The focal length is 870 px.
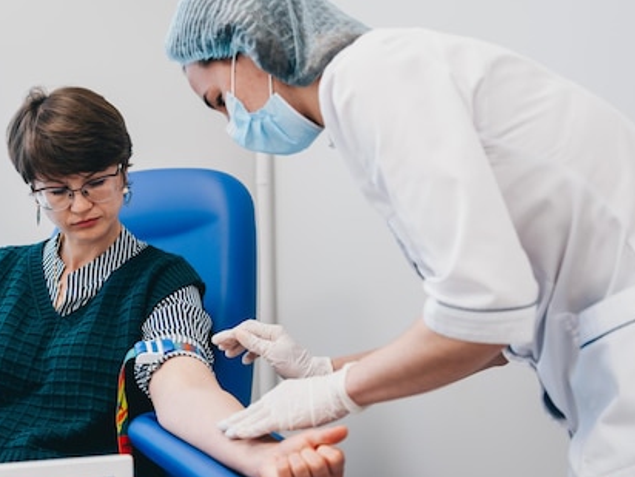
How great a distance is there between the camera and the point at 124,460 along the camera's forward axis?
38.6 inches

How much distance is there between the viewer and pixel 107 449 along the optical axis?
151 cm

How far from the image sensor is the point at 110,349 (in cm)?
157

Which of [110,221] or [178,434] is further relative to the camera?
[110,221]

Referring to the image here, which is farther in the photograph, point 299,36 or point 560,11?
point 560,11

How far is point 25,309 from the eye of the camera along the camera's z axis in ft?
5.41

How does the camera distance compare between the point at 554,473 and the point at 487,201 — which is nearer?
the point at 487,201

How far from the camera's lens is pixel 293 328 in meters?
2.48

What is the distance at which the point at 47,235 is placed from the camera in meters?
2.44

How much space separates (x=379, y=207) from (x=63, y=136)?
0.77 meters

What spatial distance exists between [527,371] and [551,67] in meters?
0.54

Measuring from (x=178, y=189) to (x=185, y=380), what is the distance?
1.84 ft

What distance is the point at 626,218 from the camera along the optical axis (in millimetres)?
960

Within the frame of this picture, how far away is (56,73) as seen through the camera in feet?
8.04

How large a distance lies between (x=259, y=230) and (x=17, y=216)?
2.28ft

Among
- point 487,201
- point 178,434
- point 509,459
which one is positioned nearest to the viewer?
point 487,201

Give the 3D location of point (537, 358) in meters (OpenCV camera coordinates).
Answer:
(0.27, 0.15, 1.10)

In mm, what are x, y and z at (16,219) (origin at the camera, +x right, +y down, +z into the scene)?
(-848, -52, 2400)

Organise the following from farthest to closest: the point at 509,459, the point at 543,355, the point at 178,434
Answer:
the point at 509,459 > the point at 178,434 > the point at 543,355

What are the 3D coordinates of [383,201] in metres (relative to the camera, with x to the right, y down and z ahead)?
(0.08, -0.04, 1.04)

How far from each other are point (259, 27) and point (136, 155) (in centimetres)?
151

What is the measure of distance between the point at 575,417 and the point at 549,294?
167 mm

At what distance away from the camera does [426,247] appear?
36.0 inches
